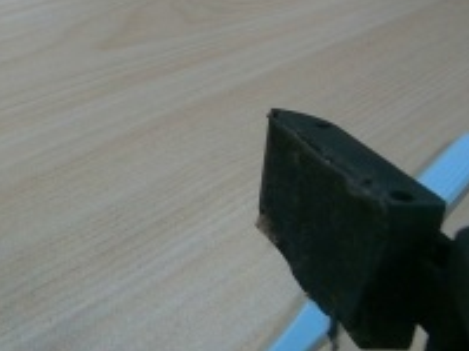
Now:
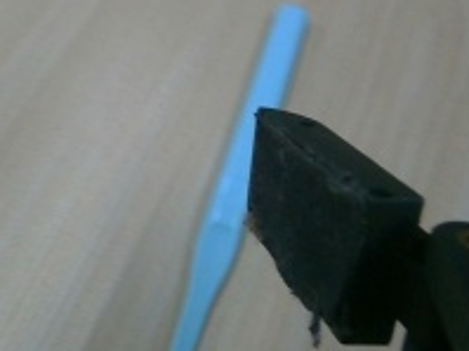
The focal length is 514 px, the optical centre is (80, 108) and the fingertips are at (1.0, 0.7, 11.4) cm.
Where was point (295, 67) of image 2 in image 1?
[464, 192]
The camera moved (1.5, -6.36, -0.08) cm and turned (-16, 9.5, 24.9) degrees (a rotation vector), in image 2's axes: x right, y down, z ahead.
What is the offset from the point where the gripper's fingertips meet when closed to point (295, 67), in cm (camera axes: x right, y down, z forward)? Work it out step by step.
In image 1: (464, 192)
Lens distortion: small
Corrected for the turn = (464, 192) rotated by (16, -9.5, -24.9) degrees = (327, -91)
Parallax in y = -91 - 67 = -158 px
Pixels from centre = -91 - 108 = -199 px
Depth = (focal length × move down - pixels from centre × move ahead) / parallax = (514 × (-6.36) - (-199) × (-0.08)) / (-158) = (-3269.04 - 15.92) / (-158) = -3284.96 / (-158) = 20.8 cm
Right of the camera = (x - centre x) × depth / focal length = (295 - 80) × 20.8 / 514 = 8.7 cm
Down from the camera = (y - centre y) × depth / focal length = (67 - 108) × 20.8 / 514 = -1.7 cm
Offset = (right, down, depth) - fingertips = (8.7, -1.7, 20.8) - (1.0, 0.7, 11.4) = (7.7, -2.4, 9.4) cm
If I closed now, would that point be between the fingertips? no
